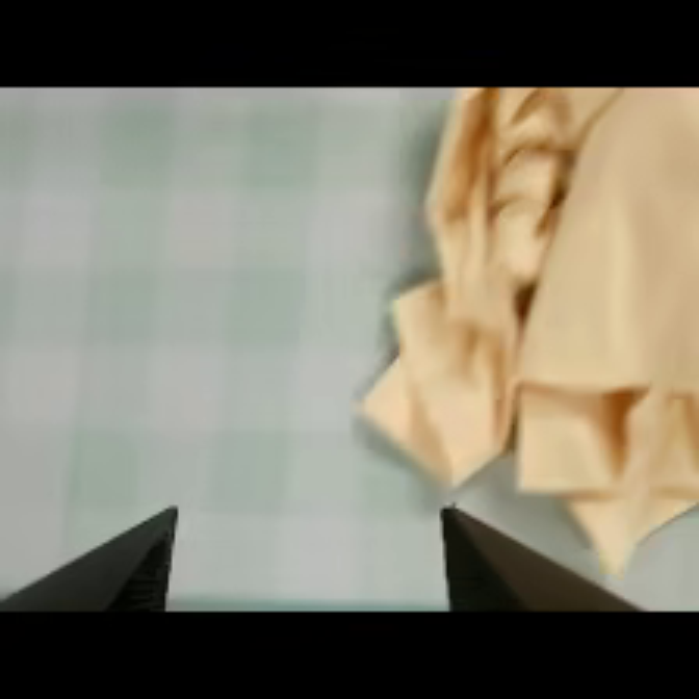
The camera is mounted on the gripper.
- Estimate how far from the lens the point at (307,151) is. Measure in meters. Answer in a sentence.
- In camera coordinates, the point at (307,151) has a depth of 0.394 m.
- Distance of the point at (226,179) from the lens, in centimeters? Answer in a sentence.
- The point at (226,179) lies at roughly 39.9 cm from the camera.
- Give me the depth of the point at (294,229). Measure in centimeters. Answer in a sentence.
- The camera is separated from the point at (294,229) by 39.3 cm.
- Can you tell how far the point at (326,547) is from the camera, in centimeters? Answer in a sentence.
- Along the camera's viewing axis, the point at (326,547) is 37.6 cm out.
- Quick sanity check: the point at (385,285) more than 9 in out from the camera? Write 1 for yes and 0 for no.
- 1
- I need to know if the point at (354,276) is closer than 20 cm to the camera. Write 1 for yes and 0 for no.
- 0
